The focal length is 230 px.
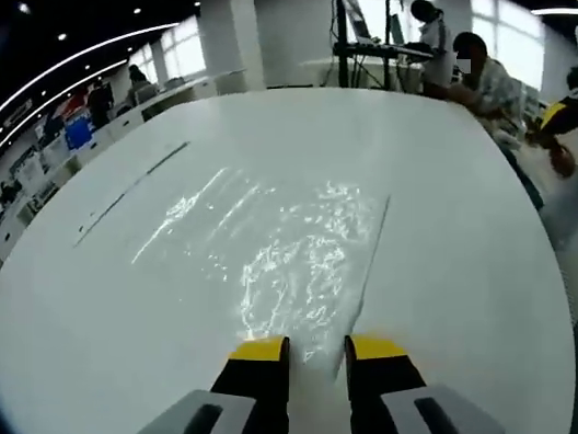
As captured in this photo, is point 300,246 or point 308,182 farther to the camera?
point 308,182

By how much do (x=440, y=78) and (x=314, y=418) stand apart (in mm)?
2350

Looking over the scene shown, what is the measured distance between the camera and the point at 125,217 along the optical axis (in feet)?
0.858

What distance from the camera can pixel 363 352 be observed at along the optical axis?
0.085 metres

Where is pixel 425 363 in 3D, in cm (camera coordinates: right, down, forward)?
(7.6, 8.3, 9.6)

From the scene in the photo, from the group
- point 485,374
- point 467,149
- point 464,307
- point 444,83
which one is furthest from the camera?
point 444,83

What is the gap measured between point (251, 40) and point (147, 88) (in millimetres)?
2067

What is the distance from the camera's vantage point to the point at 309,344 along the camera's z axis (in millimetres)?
121

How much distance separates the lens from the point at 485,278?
12.4cm

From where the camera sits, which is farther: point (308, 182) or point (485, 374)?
point (308, 182)

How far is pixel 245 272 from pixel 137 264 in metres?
0.121

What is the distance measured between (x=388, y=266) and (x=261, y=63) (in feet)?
15.889

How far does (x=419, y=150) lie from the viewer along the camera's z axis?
27.6 centimetres

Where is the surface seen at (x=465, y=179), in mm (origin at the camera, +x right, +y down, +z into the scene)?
(210, -49, 218)

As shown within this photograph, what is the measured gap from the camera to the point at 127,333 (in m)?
0.135

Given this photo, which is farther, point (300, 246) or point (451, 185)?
point (451, 185)

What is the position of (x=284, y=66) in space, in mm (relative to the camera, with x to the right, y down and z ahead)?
(-181, -3096, 4067)

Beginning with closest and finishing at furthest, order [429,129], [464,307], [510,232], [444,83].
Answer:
1. [464,307]
2. [510,232]
3. [429,129]
4. [444,83]

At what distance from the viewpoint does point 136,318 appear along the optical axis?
145mm

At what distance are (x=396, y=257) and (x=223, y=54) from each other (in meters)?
4.702

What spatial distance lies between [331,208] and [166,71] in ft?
19.979

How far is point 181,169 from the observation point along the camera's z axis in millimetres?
332

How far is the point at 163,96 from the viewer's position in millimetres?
2288
